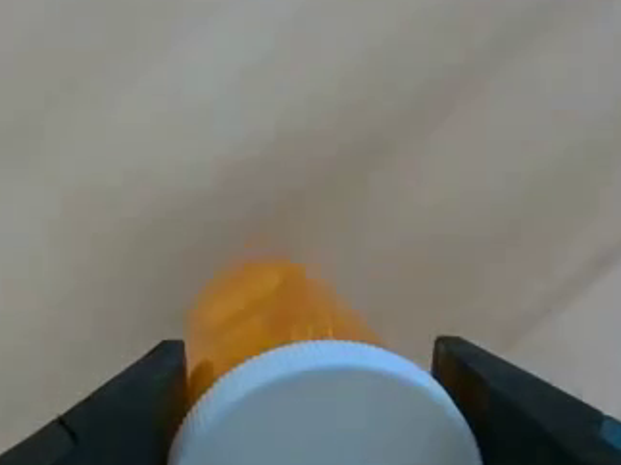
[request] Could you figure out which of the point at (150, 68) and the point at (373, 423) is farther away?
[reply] the point at (150, 68)
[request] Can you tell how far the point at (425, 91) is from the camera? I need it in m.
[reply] 0.156 m
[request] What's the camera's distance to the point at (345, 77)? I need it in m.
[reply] 0.153 m
